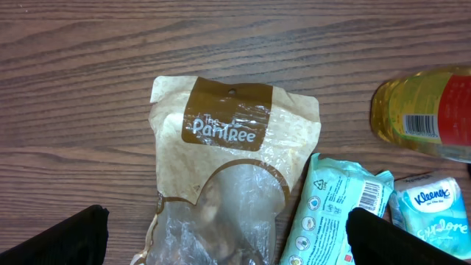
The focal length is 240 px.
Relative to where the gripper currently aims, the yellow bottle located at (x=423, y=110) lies 5.1 inches right and 0.7 inches up.
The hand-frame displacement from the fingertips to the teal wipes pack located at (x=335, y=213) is 3.6 inches right, 3.3 inches down and 3.6 inches forward.
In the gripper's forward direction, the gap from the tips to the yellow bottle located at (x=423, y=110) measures 3.3 inches.
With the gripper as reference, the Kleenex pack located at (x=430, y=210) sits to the right.
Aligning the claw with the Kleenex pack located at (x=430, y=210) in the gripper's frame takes 6.7 inches right and 3.0 inches down.
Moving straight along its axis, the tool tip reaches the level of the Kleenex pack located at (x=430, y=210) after 3.4 inches.
